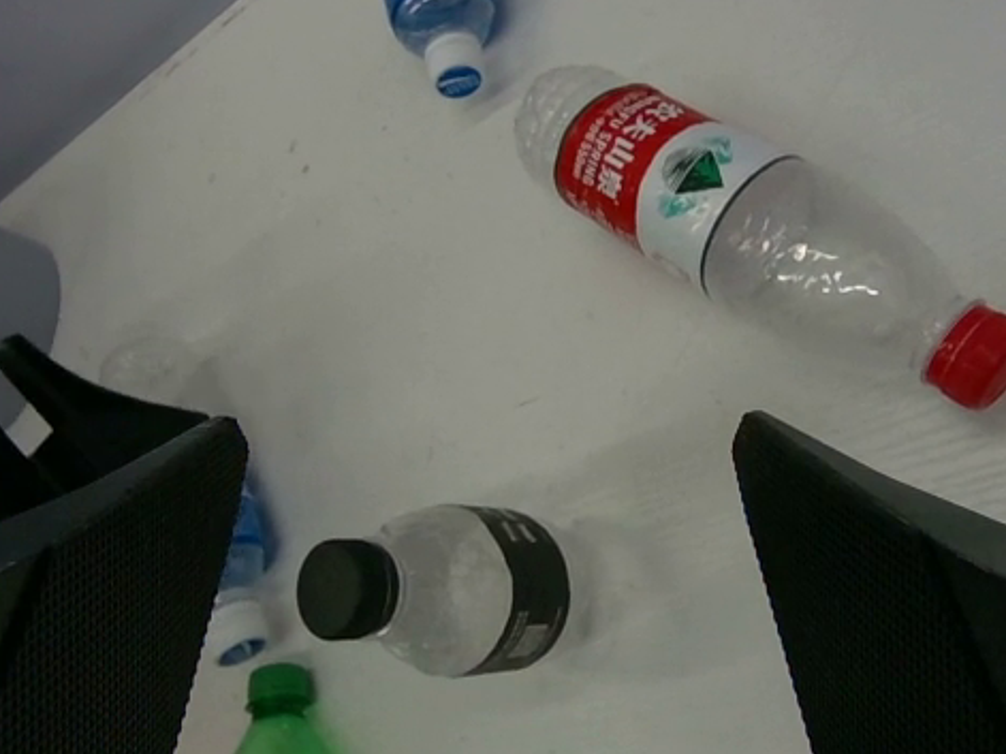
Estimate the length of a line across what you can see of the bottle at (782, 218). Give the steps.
Actual span ≈ 5.9 cm
Edge pixels: (733, 308), (811, 166)
Span in the image = √((811 − 733)² + (308 − 166)²) = 162 px
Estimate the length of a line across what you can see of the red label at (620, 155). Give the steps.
Actual span ≈ 5.8 cm
Edge pixels: (586, 213), (659, 93)
Span in the image = √((659 − 586)² + (213 − 93)²) = 140 px
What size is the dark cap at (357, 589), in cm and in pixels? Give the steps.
Actual span ≈ 3.4 cm
Edge pixels: (297, 589), (398, 589)
Span in the image = 398 − 297 = 101 px
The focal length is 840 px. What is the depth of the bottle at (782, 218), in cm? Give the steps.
Depth = focal length × actual span ÷ span in the image = 840 × 5.9 ÷ 162 = 30.6 cm
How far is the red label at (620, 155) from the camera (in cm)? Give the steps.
Depth = focal length × actual span ÷ span in the image = 840 × 5.8 ÷ 140 = 34.8 cm
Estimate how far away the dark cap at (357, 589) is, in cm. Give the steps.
Depth = focal length × actual span ÷ span in the image = 840 × 3.4 ÷ 101 = 28.3 cm
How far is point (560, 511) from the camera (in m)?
0.382
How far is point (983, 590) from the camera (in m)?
0.074
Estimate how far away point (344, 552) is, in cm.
26.9
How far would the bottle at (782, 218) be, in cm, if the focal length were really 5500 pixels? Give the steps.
Depth = focal length × actual span ÷ span in the image = 5500 × 5.9 ÷ 162 = 200.3 cm
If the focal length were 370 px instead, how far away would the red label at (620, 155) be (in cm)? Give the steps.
Depth = focal length × actual span ÷ span in the image = 370 × 5.8 ÷ 140 = 15.3 cm
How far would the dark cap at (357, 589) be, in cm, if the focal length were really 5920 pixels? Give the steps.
Depth = focal length × actual span ÷ span in the image = 5920 × 3.4 ÷ 101 = 199.3 cm
